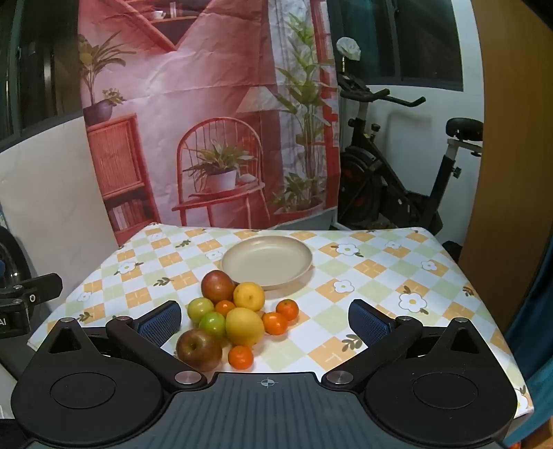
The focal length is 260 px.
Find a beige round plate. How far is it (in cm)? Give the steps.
Pixel: (268, 261)
Opposite edges: (221, 262), (311, 262)
Apparent size = 311 − 221 = 90 px
True size ≈ 19.5 cm
Distance from the camera = focal length × true size / apparent size = 260 × 19.5 / 90 = 56.3 cm
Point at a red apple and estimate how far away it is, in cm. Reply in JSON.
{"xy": [198, 348], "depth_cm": 32.0}
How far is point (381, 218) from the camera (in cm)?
153.2
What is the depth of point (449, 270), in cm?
46.7
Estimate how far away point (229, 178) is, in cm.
114.8
